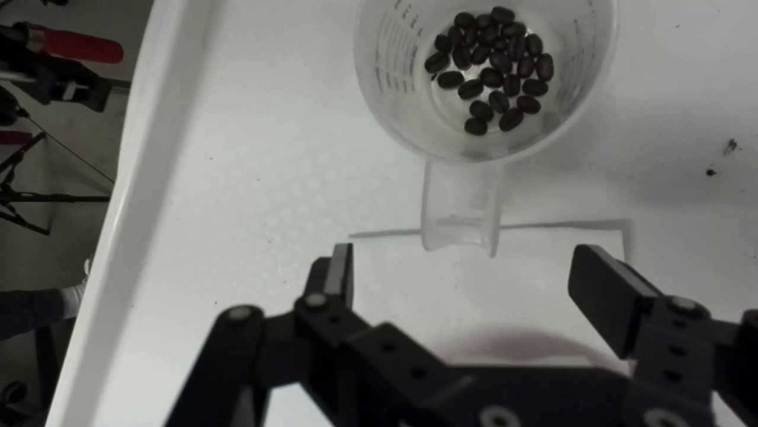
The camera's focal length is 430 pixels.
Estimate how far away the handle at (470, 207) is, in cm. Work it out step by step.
Actual size ≈ 4.1 cm
Edges: (423, 204), (500, 210)
Size in pixels = √((500 - 423)² + (210 - 204)²) = 77 px
Depth = focal length × actual size / size in pixels = 430 × 4.1 / 77 = 22.9 cm
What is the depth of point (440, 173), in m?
0.24
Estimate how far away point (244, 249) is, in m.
0.28
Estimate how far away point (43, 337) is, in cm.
130.7
